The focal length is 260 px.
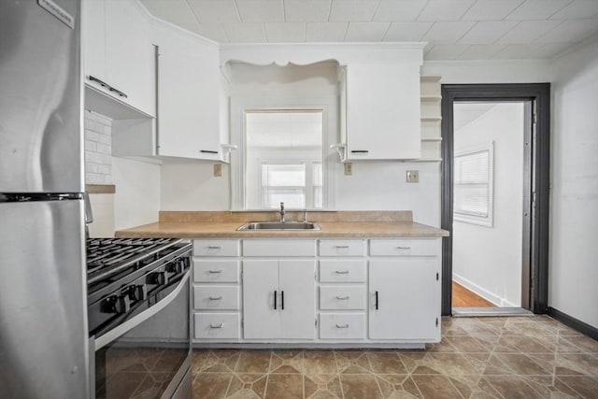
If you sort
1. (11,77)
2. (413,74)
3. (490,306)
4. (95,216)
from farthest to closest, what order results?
1. (490,306)
2. (413,74)
3. (95,216)
4. (11,77)

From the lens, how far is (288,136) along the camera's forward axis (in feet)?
13.1

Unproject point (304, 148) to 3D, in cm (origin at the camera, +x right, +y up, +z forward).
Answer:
(8, 85, 428)

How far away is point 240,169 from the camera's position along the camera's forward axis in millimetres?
2408

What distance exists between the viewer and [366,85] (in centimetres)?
206

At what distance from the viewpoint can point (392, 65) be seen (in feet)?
6.75

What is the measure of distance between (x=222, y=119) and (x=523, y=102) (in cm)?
281

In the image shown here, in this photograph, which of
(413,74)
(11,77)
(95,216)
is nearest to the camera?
(11,77)

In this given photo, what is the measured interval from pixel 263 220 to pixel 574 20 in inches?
108

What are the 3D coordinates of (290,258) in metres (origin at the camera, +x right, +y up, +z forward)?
(-0.06, -0.41, 1.81)

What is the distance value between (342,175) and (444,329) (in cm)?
156

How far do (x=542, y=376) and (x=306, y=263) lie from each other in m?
1.63

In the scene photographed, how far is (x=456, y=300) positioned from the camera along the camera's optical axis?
116 inches

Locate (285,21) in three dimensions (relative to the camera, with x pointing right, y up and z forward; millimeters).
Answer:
(-95, 1252, 1819)

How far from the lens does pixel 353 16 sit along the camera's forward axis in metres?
1.77

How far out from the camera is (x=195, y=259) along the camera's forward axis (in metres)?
1.81

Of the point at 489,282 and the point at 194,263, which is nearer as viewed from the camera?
the point at 194,263

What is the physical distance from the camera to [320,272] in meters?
1.83

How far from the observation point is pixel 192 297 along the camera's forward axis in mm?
1832

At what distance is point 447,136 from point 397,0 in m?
1.23

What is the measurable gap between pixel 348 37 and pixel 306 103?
24.1 inches

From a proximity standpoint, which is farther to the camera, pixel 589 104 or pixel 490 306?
pixel 490 306
